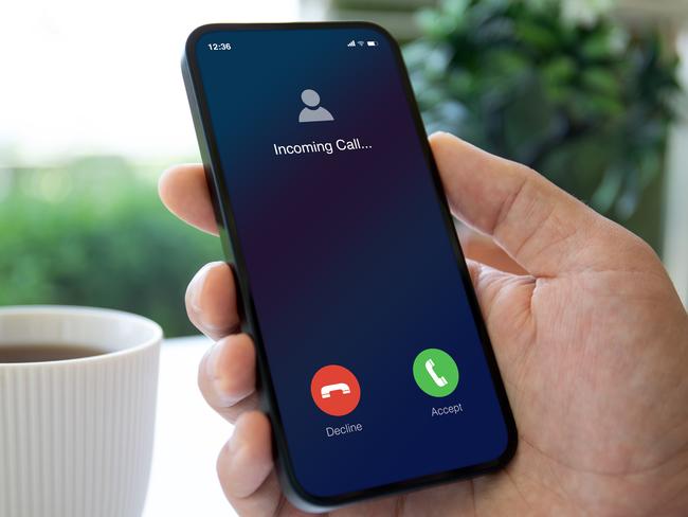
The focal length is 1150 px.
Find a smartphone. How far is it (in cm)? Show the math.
Location: (343, 260)
Edges: (271, 27), (415, 484)
Size in pixels = √((415 − 271)² + (484 − 27)²) = 479 px
Actual size ≈ 14.5 cm
Depth = focal length × actual size ÷ size in pixels = 1150 × 14.5 ÷ 479 = 34.8 cm
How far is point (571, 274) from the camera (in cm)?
35.4
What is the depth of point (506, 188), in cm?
36.7
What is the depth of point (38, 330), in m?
0.355
